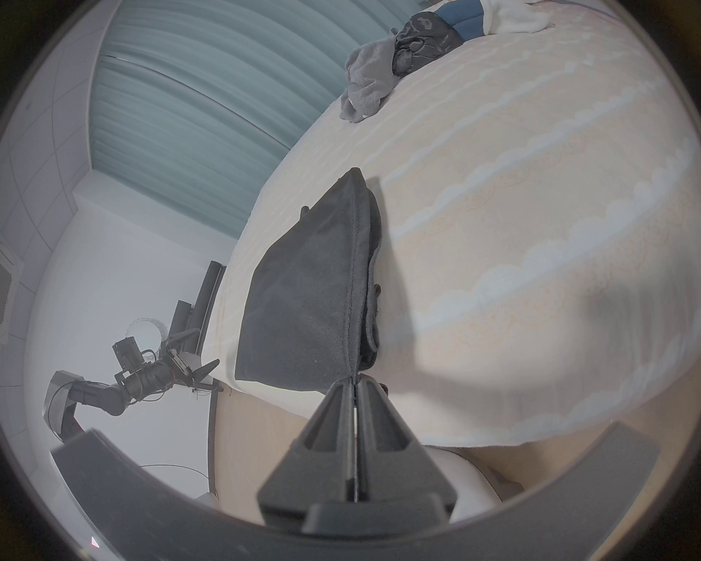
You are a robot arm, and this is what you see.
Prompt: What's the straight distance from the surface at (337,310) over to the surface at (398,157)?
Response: roughly 181 millimetres

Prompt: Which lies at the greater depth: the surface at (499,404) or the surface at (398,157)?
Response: It's the surface at (398,157).

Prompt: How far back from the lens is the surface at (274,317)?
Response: About 213 millimetres.

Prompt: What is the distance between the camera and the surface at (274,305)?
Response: The surface at (274,305) sits about 226 millimetres away.

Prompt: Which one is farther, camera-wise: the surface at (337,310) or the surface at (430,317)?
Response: I'd go with the surface at (337,310).

